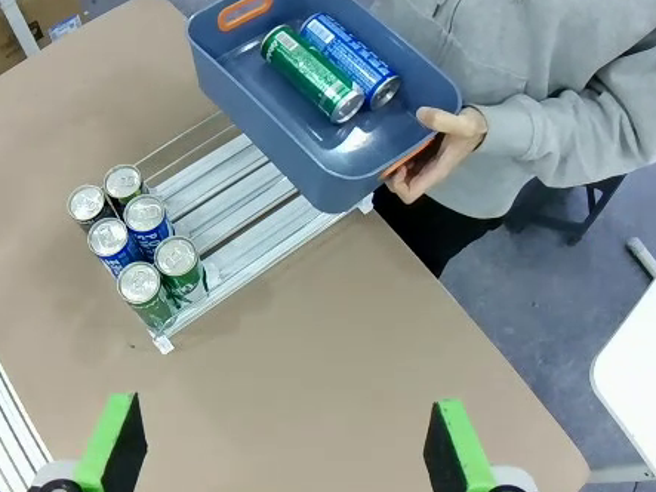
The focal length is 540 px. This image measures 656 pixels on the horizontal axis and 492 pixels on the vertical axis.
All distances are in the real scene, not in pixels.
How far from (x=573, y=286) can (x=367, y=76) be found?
152.2 cm

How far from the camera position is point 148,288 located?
591 mm

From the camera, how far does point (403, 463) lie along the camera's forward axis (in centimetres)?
67.1

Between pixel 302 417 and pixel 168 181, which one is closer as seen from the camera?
pixel 302 417

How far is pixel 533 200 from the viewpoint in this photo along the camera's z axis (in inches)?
67.57

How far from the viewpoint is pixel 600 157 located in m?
0.58

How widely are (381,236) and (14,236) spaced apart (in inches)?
22.86

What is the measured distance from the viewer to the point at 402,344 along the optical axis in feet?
2.42

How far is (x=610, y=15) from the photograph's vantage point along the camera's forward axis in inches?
18.67

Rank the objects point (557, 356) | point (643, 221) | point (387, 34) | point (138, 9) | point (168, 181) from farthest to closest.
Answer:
1. point (643, 221)
2. point (557, 356)
3. point (138, 9)
4. point (168, 181)
5. point (387, 34)

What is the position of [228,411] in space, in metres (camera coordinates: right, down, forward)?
(-0.130, 0.220, 0.678)

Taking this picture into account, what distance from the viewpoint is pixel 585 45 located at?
52.1 centimetres

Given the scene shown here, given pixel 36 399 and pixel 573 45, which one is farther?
pixel 36 399

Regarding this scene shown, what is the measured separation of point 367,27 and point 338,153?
16.0cm

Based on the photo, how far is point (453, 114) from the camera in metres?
0.58

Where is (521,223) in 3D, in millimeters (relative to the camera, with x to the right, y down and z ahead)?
(698, -84, 1833)

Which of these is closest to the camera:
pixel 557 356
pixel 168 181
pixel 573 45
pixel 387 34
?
pixel 573 45

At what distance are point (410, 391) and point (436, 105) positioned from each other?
14.90 inches

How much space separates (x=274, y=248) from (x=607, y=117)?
487mm

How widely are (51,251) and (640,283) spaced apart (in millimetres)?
1982

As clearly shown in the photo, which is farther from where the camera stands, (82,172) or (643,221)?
(643,221)

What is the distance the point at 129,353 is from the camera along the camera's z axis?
695 millimetres

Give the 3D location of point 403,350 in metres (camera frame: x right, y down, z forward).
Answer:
(0.107, 0.145, 0.734)
